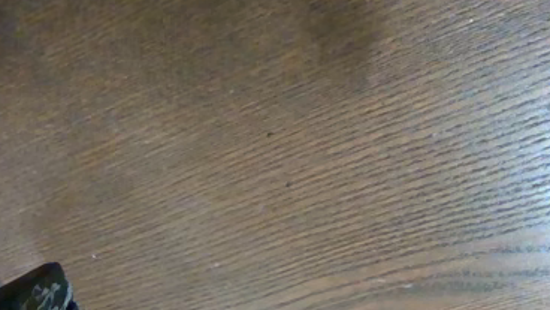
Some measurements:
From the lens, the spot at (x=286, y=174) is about 16.1 cm away.
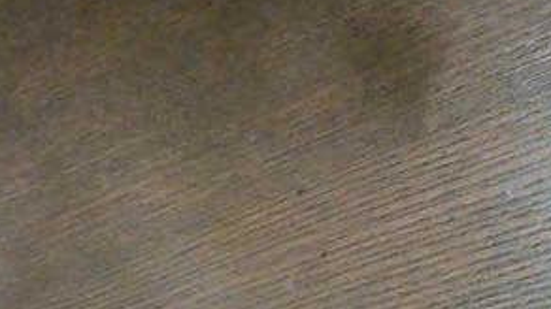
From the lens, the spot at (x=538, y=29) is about 12.8 cm away.
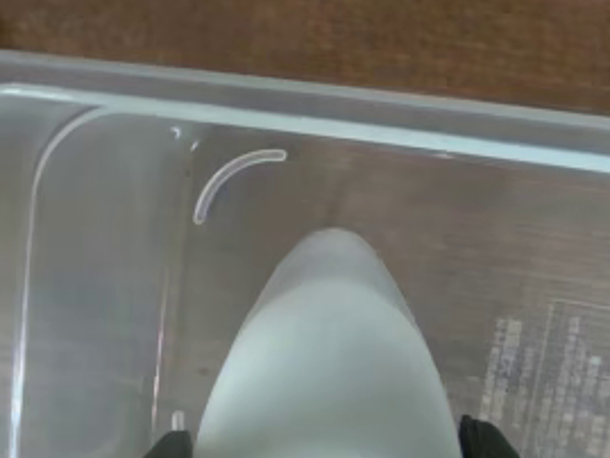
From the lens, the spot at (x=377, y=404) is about 8.9 cm away.
